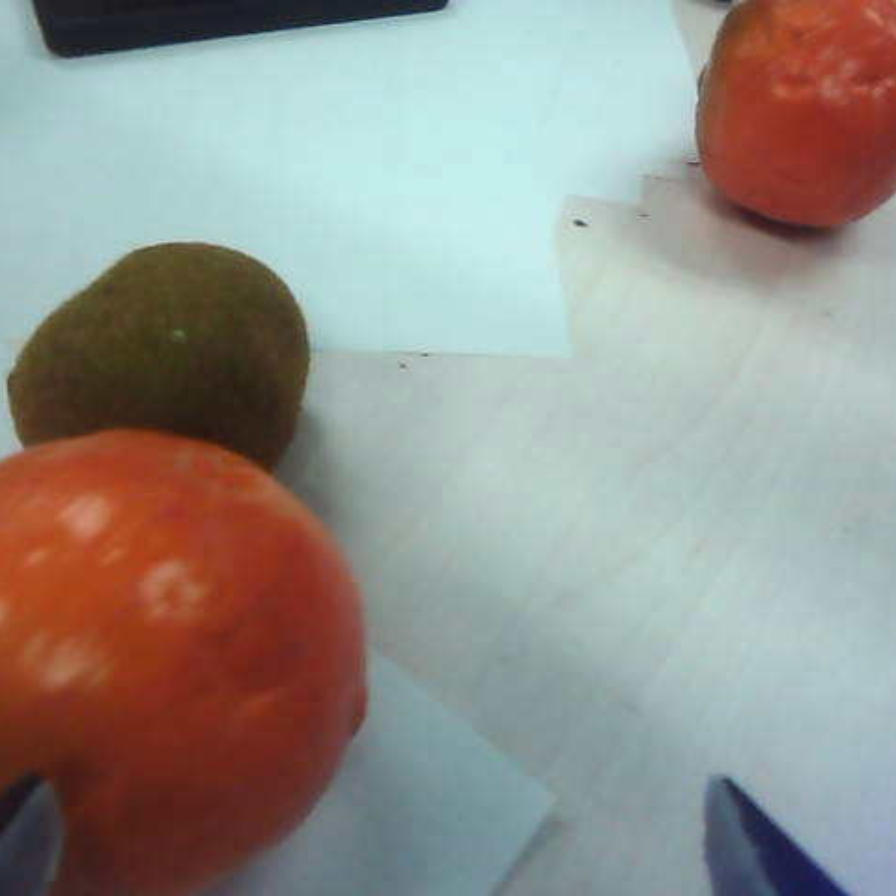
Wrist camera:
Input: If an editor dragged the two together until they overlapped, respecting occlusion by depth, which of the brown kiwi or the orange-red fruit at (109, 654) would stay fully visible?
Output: the orange-red fruit
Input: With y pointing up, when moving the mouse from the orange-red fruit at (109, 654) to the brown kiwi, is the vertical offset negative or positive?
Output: positive
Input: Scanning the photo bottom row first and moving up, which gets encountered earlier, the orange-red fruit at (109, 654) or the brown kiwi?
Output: the orange-red fruit
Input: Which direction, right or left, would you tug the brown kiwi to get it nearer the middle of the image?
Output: right
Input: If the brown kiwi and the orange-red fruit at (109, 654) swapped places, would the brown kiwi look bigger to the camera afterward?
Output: yes
